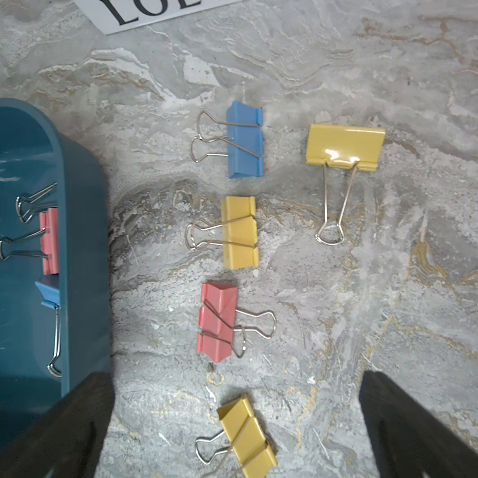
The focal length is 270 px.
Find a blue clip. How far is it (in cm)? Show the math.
Pixel: (244, 151)
Endpoints: (244, 104), (246, 176)
Size in the image = √((246 - 244)² + (176 - 104)²) = 72 px
True size ≈ 5.2 cm
Distance from the camera = focal length × true size / size in the image = 270 × 5.2 / 72 = 19.5 cm
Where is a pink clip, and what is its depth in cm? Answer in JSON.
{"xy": [49, 217], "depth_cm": 22.4}
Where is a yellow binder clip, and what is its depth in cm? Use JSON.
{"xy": [340, 146], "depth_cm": 19.6}
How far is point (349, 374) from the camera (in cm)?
20.5
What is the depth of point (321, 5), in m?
0.21
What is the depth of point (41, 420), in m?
0.07
